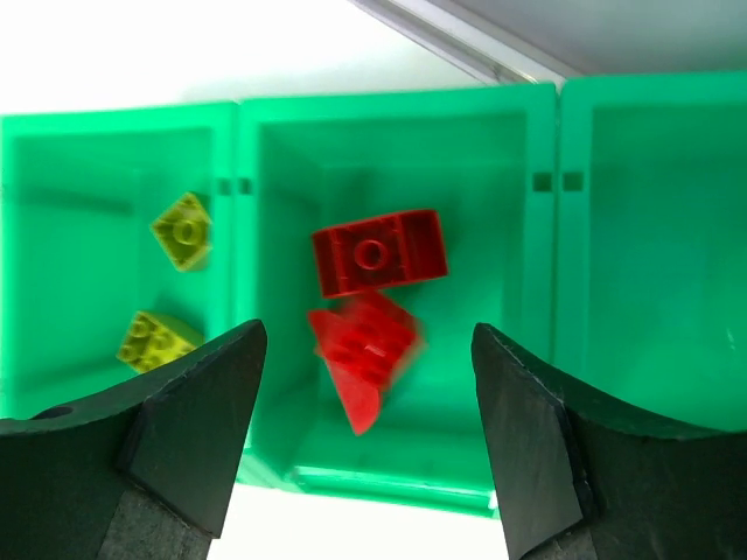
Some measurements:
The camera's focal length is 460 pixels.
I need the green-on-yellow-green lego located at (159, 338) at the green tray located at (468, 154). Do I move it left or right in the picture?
Right
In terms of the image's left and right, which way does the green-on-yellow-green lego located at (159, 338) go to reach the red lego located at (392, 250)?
Right
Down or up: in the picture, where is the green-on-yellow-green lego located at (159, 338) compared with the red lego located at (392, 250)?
Down
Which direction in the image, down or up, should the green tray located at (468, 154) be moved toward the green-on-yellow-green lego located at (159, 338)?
Down
